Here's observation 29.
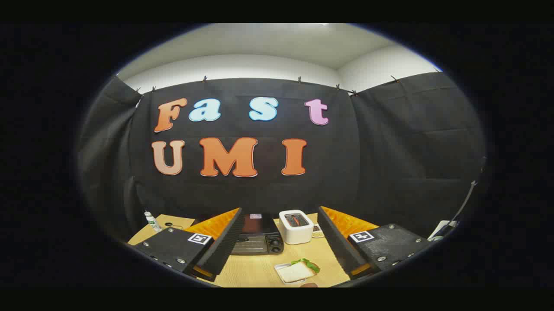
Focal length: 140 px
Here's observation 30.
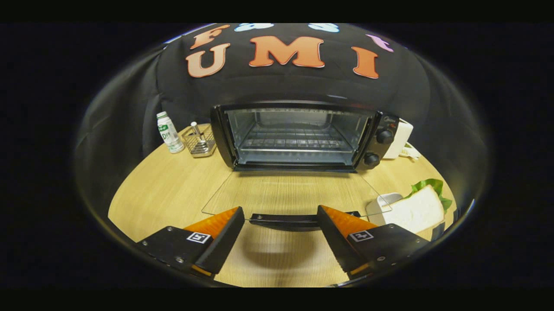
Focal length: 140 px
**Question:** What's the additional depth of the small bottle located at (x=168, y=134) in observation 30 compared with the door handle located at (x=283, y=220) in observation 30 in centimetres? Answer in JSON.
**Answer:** {"answer_cm": 19.5}

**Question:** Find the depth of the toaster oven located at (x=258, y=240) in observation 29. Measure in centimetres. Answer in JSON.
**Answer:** {"answer_cm": 41.9}

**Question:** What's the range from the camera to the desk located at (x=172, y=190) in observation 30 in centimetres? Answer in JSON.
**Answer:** {"answer_cm": 28.5}

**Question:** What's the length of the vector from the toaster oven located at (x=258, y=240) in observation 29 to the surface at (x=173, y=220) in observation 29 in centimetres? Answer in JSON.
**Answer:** {"answer_cm": 74.7}

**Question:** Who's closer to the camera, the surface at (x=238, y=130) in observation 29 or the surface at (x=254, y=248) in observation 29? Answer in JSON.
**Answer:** {"answer": "surface at (x=254, y=248) in observation 29"}

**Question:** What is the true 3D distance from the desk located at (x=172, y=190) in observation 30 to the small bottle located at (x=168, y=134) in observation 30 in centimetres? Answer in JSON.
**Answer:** {"answer_cm": 25.1}

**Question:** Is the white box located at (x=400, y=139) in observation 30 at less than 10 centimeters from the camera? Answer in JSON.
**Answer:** {"answer": false}

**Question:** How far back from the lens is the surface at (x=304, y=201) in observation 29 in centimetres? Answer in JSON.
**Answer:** {"answer_cm": 92.8}

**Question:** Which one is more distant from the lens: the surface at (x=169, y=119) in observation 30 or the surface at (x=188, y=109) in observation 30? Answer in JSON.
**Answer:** {"answer": "surface at (x=188, y=109) in observation 30"}

